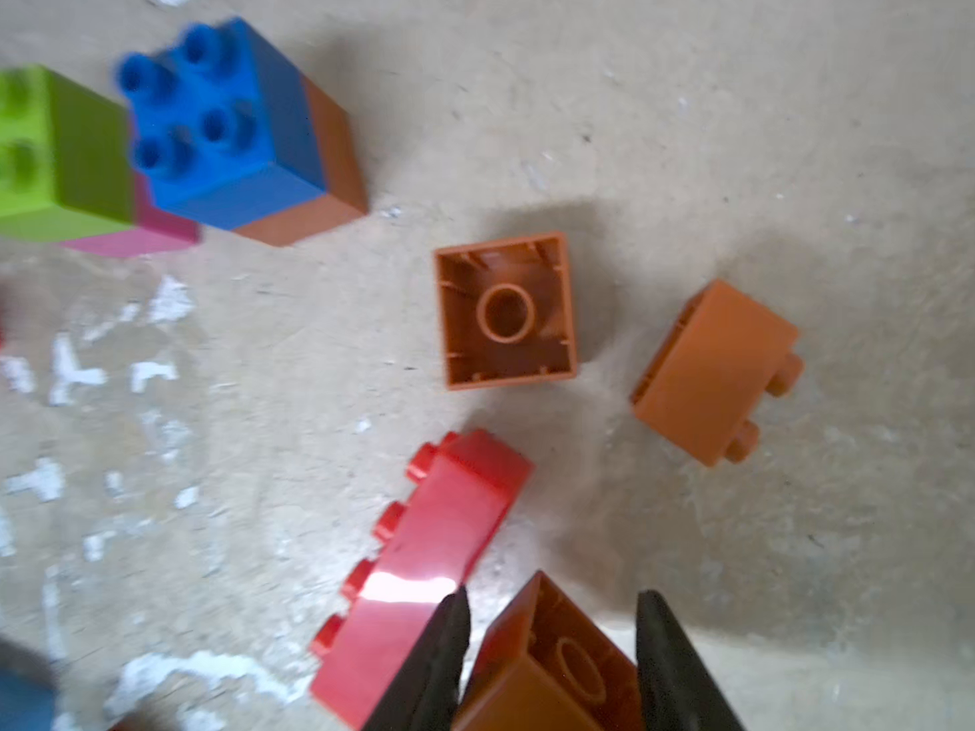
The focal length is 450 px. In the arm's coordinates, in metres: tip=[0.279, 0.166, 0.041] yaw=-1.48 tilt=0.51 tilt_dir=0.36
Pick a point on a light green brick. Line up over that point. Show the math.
Light green brick: pixel (28, 174)
Spot straight below the gripper: (550, 619)
Error right in the picture ≈ -0.121 m
Error up in the picture ≈ 0.090 m
Picture right, in the arm's axes = (cos(yaw), sin(yaw)) = (cos(-1.48), sin(-1.48)) = (0.091, -0.996)
Picture up, in the arm's axes = (-sin(yaw), cos(yaw)) = (0.996, 0.091)
Move = error right × picture right + error up × picture up = -0.121 × (0.091, -0.996) + 0.090 × (0.996, 0.091) = (0.079, 0.129) m
Goal = tip + move = (0.279, 0.166) + (0.079, 0.129) = (0.358, 0.295) m
Distance to move = √(0.079² + 0.129²) = 0.151 m
Lined up before moving (within 0.02 m)? 0.151 ≥ 0.02, so no
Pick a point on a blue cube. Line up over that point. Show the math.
Blue cube: pixel (224, 146)
Spot straight below the gripper: (550, 619)
Error right in the picture ≈ -0.067 m
Error up in the picture ≈ 0.091 m
Picture right, in the arm's axes = (cos(yaw), sin(yaw)) = (cos(-1.48), sin(-1.48)) = (0.091, -0.996)
Picture up, in the arm's axes = (-sin(yaw), cos(yaw)) = (0.996, 0.091)
Move = error right × picture right + error up × picture up = -0.067 × (0.091, -0.996) + 0.091 × (0.996, 0.091) = (0.085, 0.075) m
Goal = tip + move = (0.279, 0.166) + (0.085, 0.075) = (0.364, 0.241) m
Distance to move = √(0.085² + 0.075²) = 0.113 m
Lined up before moving (within 0.02 m)? 0.113 ≥ 0.02, so no
